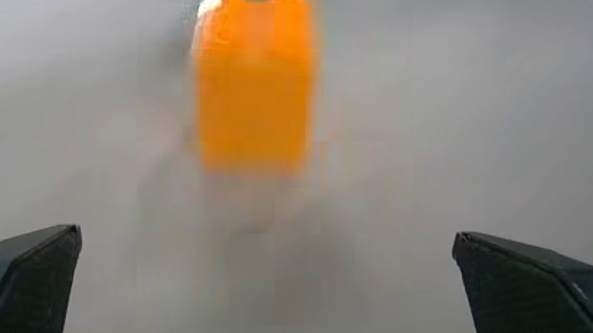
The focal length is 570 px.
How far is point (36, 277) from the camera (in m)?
0.079
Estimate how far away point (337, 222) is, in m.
0.160
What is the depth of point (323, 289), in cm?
14.5
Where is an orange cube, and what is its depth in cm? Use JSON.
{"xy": [239, 51], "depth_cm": 15.9}
